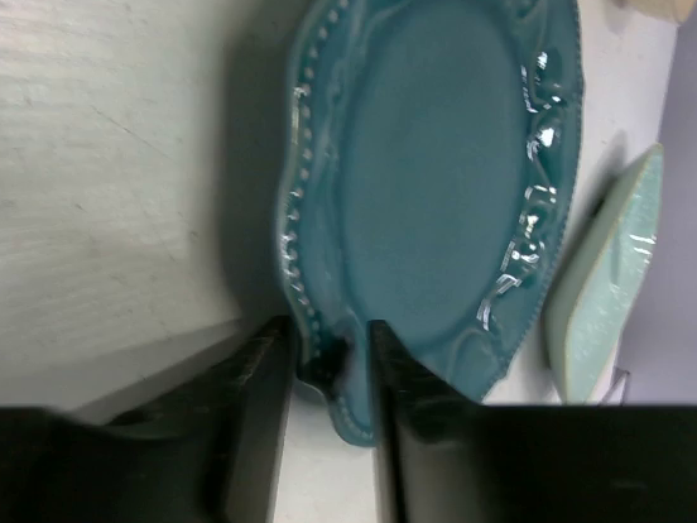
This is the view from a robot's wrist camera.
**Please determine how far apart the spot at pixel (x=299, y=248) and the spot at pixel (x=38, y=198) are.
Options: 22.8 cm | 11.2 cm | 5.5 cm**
5.5 cm

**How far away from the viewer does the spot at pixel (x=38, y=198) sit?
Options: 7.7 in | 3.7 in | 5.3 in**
3.7 in

